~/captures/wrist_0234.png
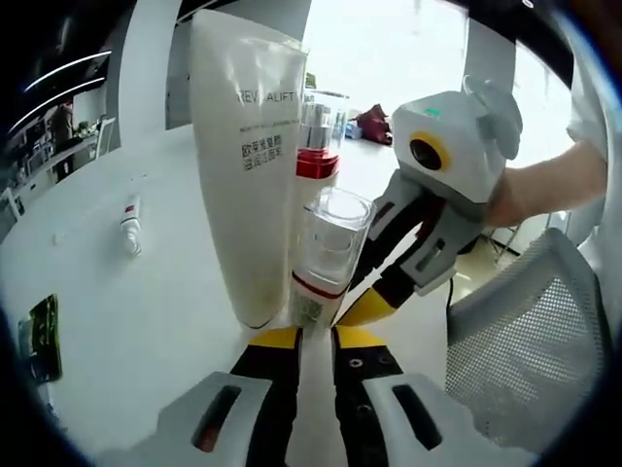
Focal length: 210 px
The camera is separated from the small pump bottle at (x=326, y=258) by 0.088 m.
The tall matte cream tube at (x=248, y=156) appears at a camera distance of 0.063 m.
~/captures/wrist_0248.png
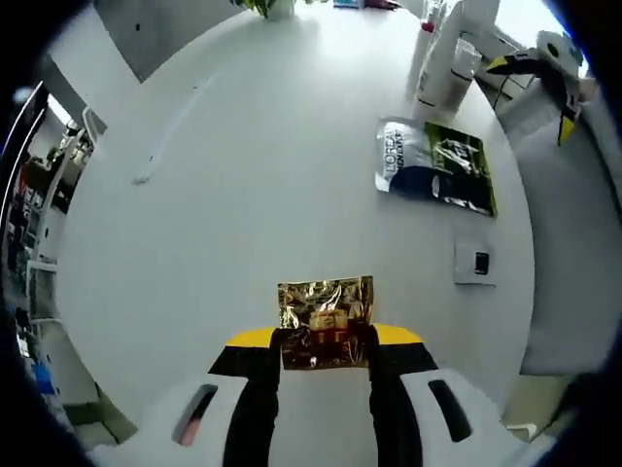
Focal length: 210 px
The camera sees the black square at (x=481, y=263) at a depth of 0.160 m.
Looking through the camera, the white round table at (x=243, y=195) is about 0.207 m away.
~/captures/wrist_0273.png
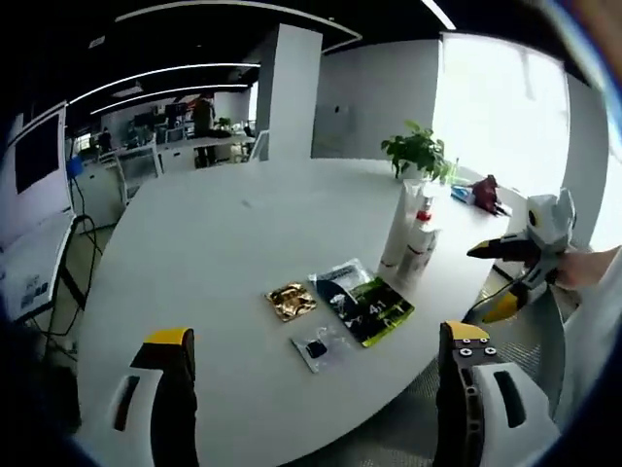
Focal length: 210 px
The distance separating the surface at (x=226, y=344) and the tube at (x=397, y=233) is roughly 0.306 m.
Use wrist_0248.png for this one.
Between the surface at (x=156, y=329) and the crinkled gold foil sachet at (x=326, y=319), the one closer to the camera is the crinkled gold foil sachet at (x=326, y=319).
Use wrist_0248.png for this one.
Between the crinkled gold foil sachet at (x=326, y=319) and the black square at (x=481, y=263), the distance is 0.172 m.
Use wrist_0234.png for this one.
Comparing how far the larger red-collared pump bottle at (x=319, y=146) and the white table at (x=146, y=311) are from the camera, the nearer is the larger red-collared pump bottle.
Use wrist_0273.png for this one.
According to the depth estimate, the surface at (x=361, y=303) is 0.312 m from the camera.
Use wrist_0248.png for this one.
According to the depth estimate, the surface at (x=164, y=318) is 0.174 m from the camera.
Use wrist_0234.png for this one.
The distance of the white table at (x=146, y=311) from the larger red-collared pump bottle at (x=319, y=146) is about 0.203 m.
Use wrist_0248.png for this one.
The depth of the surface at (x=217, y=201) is 0.208 m.
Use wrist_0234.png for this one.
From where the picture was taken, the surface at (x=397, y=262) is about 0.134 m away.
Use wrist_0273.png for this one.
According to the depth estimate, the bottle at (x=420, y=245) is 0.303 m from the camera.
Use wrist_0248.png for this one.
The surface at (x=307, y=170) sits 0.207 m from the camera.
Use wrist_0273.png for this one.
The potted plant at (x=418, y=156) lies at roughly 0.907 m from the camera.
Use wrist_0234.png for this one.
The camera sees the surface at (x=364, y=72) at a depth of 1.690 m.
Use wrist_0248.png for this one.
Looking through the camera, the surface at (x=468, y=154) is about 0.196 m away.
